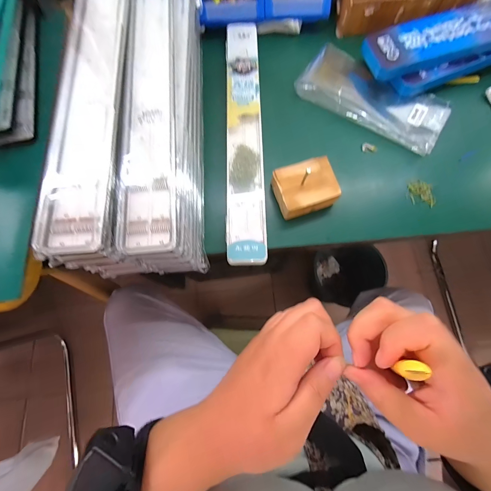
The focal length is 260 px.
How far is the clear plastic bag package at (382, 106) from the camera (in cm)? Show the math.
Endpoints: (307, 67), (441, 133)
Real size ≈ 26.1 cm
Apparent size = sqrt((441 - 307)^2 + (133 - 67)^2) = 149 px
Depth = focal length * real size / apparent size = 260 * 26.1 / 149 = 45.5 cm
